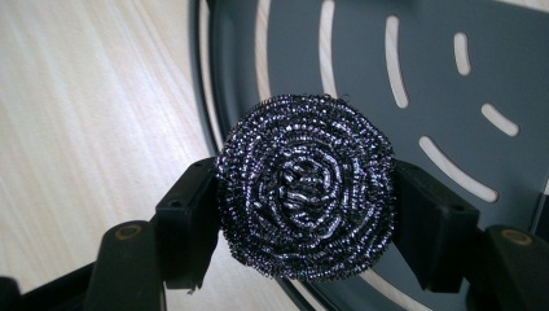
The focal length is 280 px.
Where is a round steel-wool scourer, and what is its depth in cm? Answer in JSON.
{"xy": [306, 162], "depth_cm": 7.7}
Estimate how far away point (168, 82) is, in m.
0.18
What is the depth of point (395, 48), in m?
0.17
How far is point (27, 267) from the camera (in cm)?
19.3
